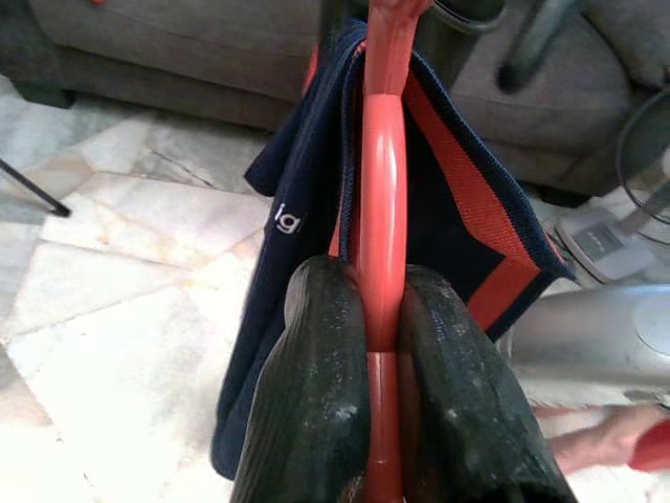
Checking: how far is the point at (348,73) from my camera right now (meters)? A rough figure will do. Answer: 0.10 m
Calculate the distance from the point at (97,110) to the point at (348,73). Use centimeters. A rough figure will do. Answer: 134 cm
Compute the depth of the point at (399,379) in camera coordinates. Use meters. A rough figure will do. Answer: 0.07 m
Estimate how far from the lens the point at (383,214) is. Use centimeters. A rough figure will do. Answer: 8 cm
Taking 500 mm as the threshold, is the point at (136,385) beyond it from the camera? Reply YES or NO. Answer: YES
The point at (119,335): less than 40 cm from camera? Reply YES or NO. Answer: NO
